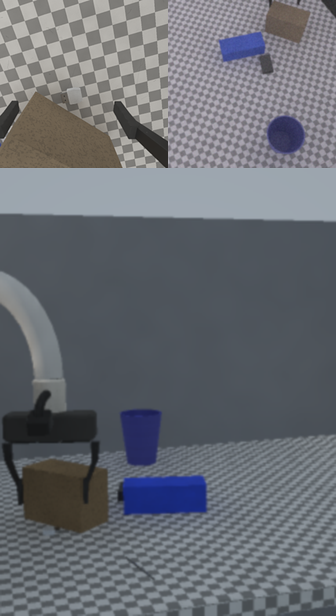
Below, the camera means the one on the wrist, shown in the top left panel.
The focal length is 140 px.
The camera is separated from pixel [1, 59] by 16.4 centimetres.
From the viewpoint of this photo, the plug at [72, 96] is 18.3 centimetres away.
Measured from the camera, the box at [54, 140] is 12.8 centimetres away.
